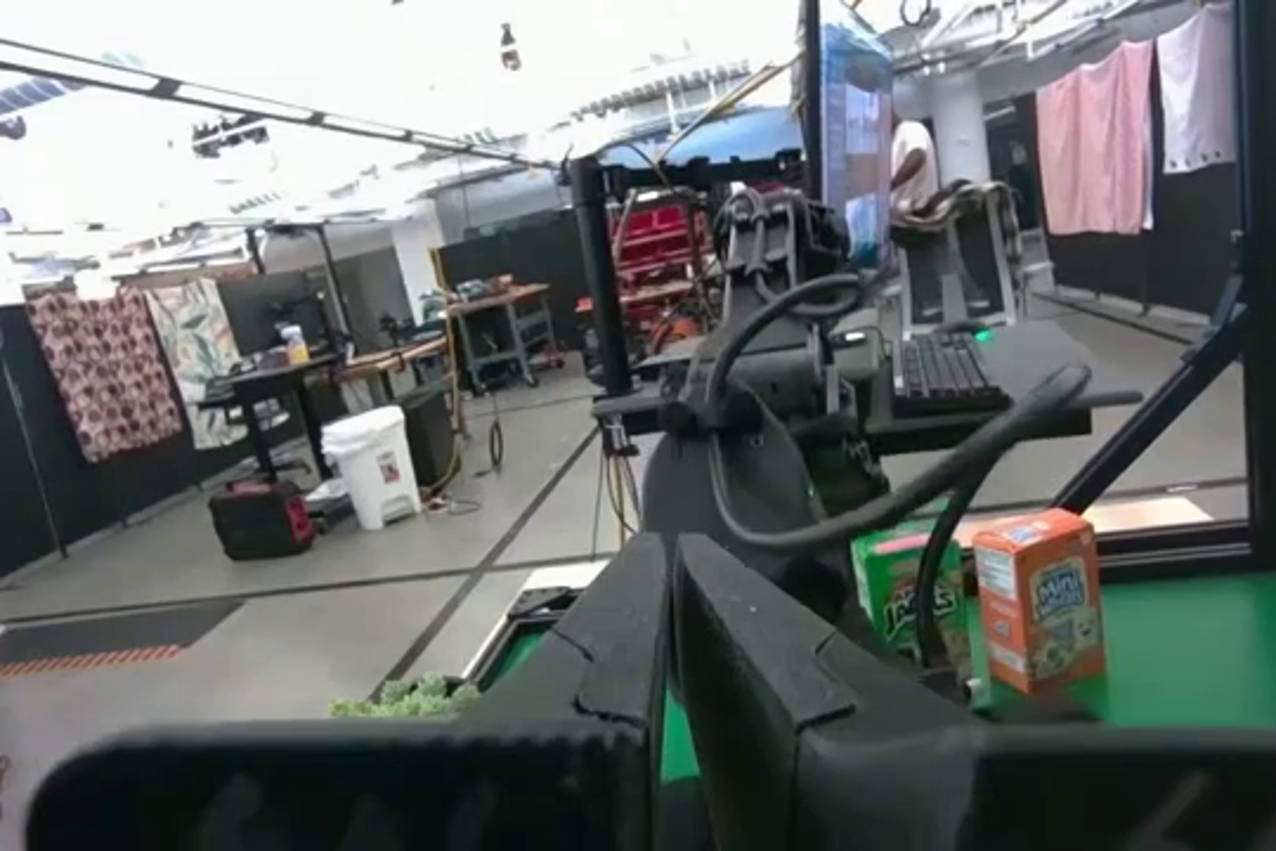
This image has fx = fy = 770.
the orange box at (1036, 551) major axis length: 12.8 centimeters
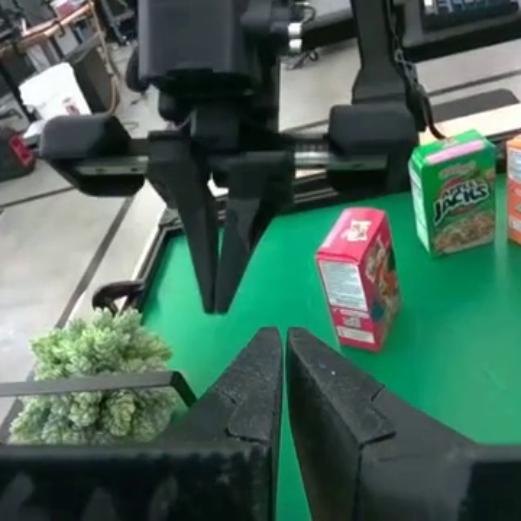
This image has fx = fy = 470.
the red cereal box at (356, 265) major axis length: 13.6 centimeters
